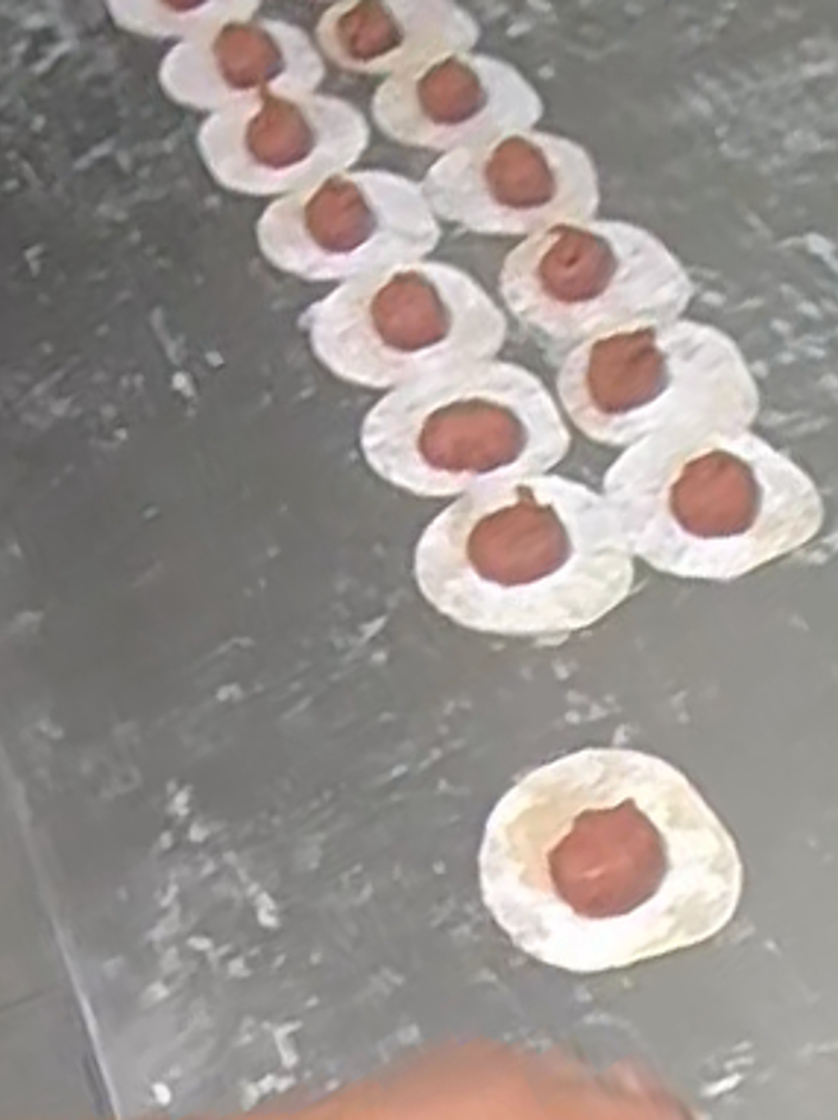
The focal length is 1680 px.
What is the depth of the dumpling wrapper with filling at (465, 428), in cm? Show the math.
Endpoints: (362, 454), (557, 404)
Real span ≈ 8.5 cm
Apparent span = √((557 − 362)² + (454 − 404)²) = 201 px
Depth = focal length × real span ÷ apparent span = 1680 × 8.5 ÷ 201 = 71.0 cm
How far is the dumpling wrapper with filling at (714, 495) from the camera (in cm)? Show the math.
Endpoints: (605, 495), (821, 496)
Real span ≈ 8.8 cm
Apparent span = √((821 − 605)² + (496 − 495)²) = 216 px
Depth = focal length × real span ÷ apparent span = 1680 × 8.8 ÷ 216 = 68.4 cm
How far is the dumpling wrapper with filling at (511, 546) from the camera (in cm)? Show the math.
Endpoints: (413, 558), (634, 558)
Real span ≈ 8.7 cm
Apparent span = 634 − 413 = 221 px
Depth = focal length × real span ÷ apparent span = 1680 × 8.7 ÷ 221 = 66.1 cm
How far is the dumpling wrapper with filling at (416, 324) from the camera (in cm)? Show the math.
Endpoints: (312, 349), (490, 297)
Real span ≈ 8.4 cm
Apparent span = √((490 − 312)² + (349 − 297)²) = 185 px
Depth = focal length × real span ÷ apparent span = 1680 × 8.4 ÷ 185 = 76.3 cm
